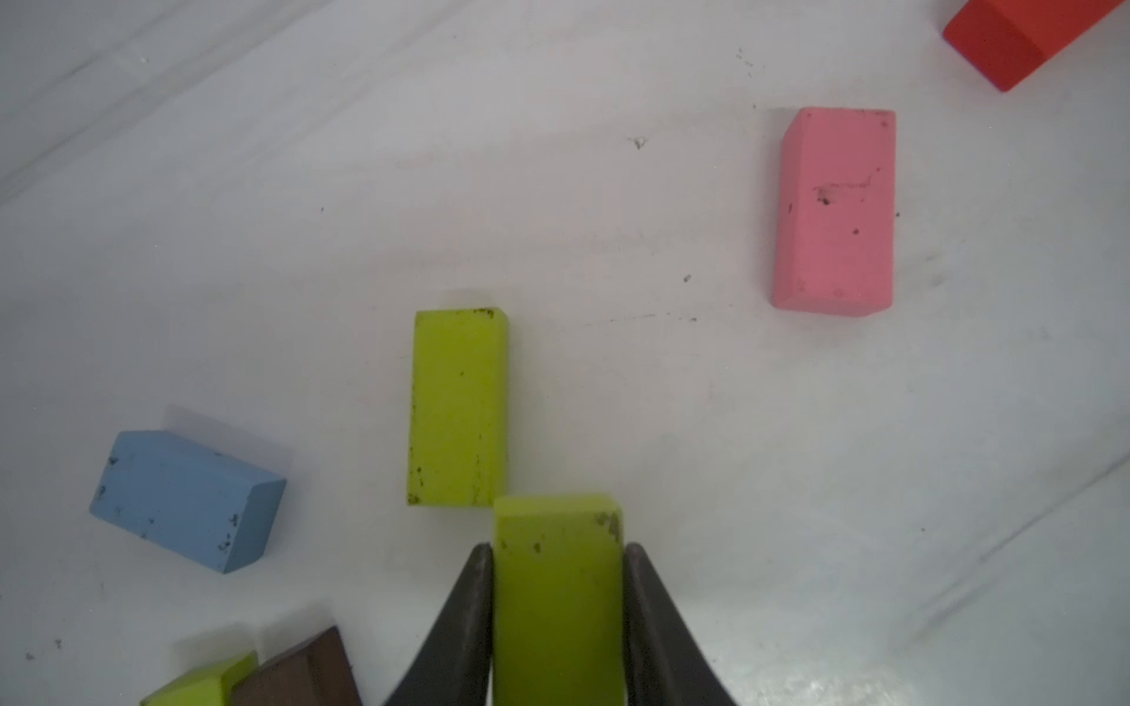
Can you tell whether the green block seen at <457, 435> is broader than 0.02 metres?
yes

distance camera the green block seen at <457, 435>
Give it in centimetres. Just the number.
12.9

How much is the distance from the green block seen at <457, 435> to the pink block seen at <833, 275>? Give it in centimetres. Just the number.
12.6

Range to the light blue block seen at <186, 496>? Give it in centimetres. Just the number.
13.8

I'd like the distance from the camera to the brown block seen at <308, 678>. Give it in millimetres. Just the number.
123

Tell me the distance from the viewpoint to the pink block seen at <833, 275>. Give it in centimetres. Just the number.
12.0

